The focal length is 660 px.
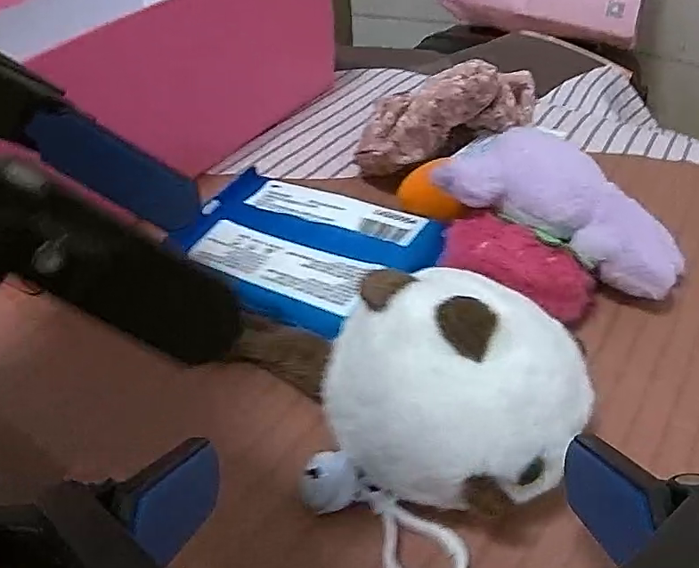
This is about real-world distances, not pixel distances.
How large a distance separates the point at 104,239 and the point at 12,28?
1.412 ft

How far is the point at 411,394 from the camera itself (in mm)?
168

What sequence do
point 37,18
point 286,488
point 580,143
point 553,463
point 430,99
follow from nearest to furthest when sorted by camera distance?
point 553,463, point 286,488, point 430,99, point 580,143, point 37,18

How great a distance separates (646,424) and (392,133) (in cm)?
18.6

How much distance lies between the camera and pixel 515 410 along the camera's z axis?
6.36 inches

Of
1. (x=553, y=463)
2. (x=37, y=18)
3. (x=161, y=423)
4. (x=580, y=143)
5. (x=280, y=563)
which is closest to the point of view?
(x=553, y=463)

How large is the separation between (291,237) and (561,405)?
0.525ft

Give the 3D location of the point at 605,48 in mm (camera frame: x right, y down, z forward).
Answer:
(389, -367, 929)

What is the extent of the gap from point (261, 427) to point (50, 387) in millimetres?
93

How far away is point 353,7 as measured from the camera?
119.7 cm

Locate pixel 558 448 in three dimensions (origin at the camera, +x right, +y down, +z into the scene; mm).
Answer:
(55, 44, 167)

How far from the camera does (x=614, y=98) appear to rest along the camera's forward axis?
1.782ft

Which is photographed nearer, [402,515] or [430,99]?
[402,515]

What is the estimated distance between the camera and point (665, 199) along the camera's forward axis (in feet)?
1.123

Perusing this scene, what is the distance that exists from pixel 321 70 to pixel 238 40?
10.0 cm

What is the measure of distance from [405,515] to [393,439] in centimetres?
3.6

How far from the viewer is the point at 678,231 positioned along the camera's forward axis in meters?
0.317

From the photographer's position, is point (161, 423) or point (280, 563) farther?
point (161, 423)

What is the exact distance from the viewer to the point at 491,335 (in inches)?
6.66

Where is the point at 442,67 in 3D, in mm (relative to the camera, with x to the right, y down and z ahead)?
(83, -196, 576)

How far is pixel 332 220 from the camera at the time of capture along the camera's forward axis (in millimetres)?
299

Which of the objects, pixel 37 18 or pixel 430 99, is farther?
pixel 37 18

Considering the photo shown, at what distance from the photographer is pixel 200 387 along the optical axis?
24.8 cm
